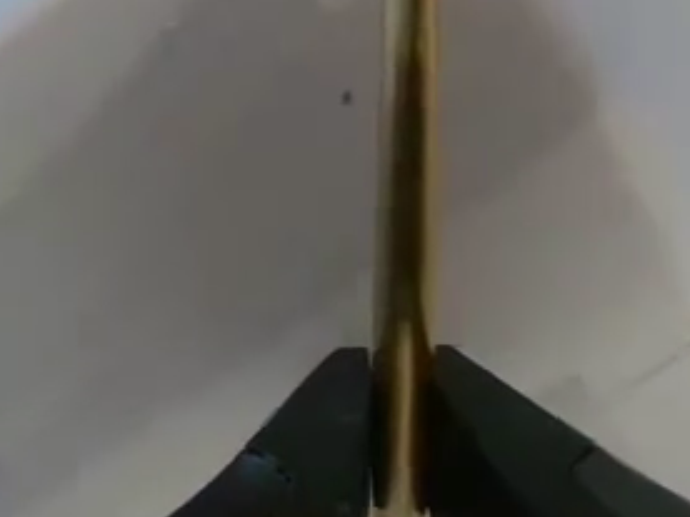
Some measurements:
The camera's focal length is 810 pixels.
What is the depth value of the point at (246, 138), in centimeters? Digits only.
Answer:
9.8
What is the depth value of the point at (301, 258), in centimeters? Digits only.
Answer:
10.6
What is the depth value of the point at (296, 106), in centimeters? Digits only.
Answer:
9.7
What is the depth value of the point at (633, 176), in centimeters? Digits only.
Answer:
10.8
